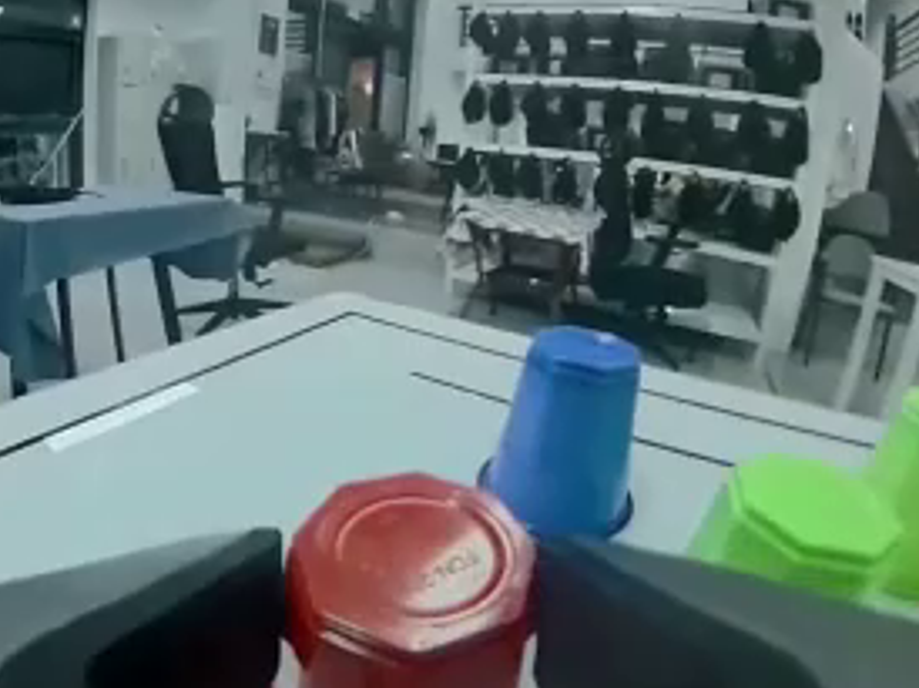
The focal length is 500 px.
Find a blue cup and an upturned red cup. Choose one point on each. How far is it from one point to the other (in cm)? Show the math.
Blue cup: at (578, 431), depth ≈ 19.1 cm
Upturned red cup: at (410, 666), depth ≈ 7.5 cm
Difference in the image plane ≈ 6.7 cm
Depth difference = 19.1 - 7.5 = 11.6 cm
Straight-line distance = sqrt(difference in the image plane^2 + depth difference^2) = sqrt(6.7^2 + 11.6^2) = 13.4 cm
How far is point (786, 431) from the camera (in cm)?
29.0
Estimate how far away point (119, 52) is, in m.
3.719
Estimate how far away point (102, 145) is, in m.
4.053
